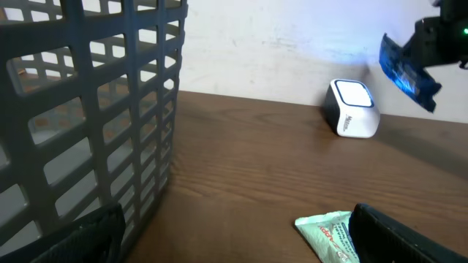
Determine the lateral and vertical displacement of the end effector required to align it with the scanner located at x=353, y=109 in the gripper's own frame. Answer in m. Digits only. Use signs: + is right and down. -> [0.235, 0.095]
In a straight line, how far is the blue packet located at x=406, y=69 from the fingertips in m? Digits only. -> 0.415
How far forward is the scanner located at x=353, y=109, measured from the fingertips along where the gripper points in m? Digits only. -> 0.370
